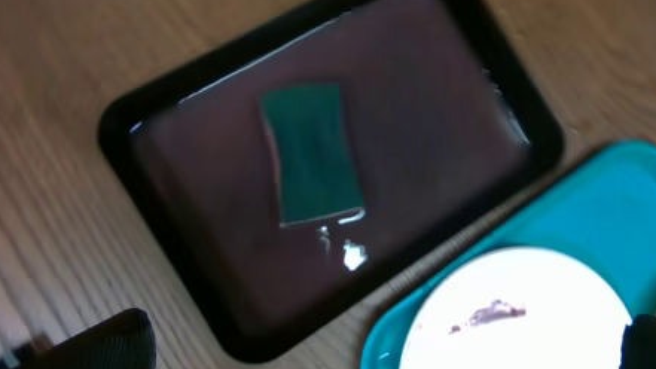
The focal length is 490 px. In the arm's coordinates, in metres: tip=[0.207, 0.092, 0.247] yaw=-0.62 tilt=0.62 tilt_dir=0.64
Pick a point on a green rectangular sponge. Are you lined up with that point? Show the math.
Green rectangular sponge: at (313, 152)
Where the gripper would land if lowered straight down: (311, 258)
Offset right in the image ≈ 0.000 m
Offset up in the image ≈ 0.075 m
Image right, in the arm's axes = (cos(yaw), sin(yaw)) = (cos(-0.62), sin(-0.62)) = (0.814, -0.581)
Image up, in the arm's axes = (-sin(yaw), cos(yaw)) = (0.581, 0.814)
Move = offset right × image right + offset up × image up = 0.000 × (0.814, -0.581) + 0.075 × (0.581, 0.814) = (0.044, 0.061) m
Target = tip + move = (0.207, 0.092) + (0.044, 0.061) = (0.251, 0.153) m
Distance to move = √(0.044² + 0.061²) = 0.075 m
Lined up (within 0.02 m)? 0.075 ≥ 0.02, so no
